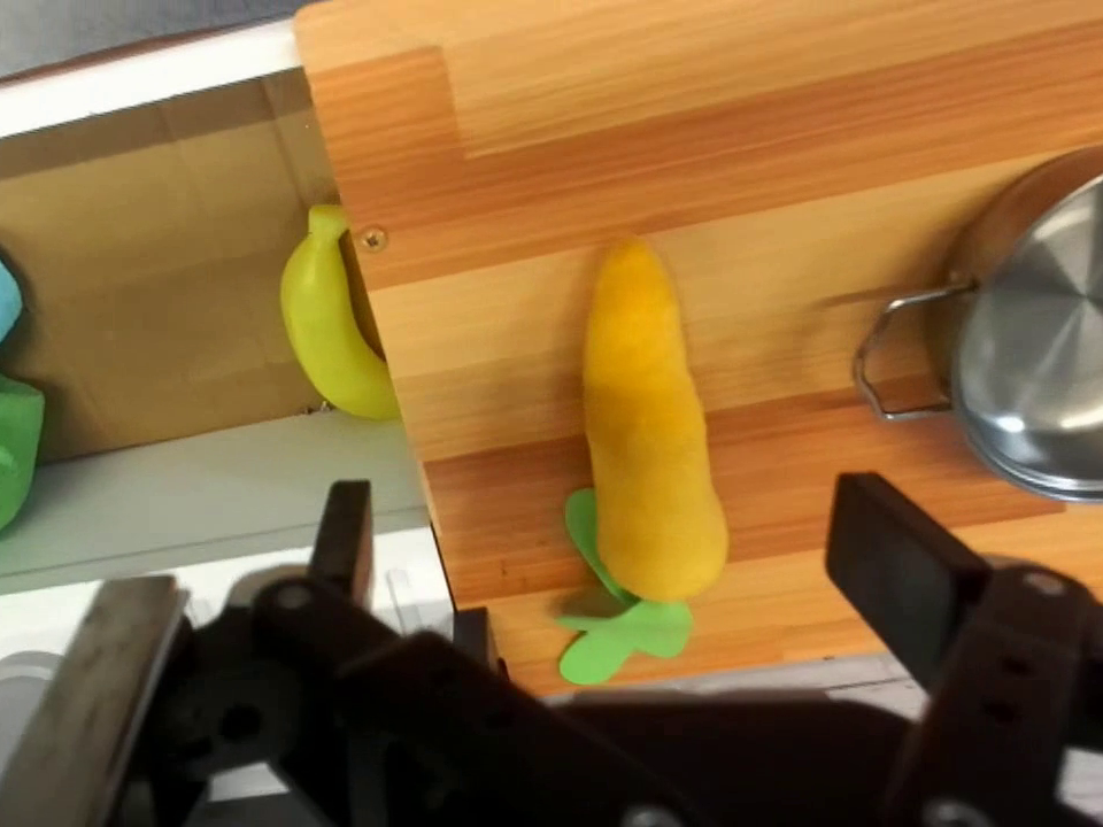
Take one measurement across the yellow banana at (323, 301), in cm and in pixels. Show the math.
True size ≈ 7.5 cm
Opposite edges: (305, 237), (355, 416)
Size in the image = √((355 − 305)² + (416 − 237)²) = 186 px
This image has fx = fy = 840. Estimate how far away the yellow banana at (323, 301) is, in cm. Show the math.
Depth = focal length × true size ÷ size in the image = 840 × 7.5 ÷ 186 = 33.9 cm
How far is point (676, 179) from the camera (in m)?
0.230
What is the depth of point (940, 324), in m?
0.230
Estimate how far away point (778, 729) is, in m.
0.089
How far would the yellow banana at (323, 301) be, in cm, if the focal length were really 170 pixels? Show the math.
Depth = focal length × true size ÷ size in the image = 170 × 7.5 ÷ 186 = 6.9 cm
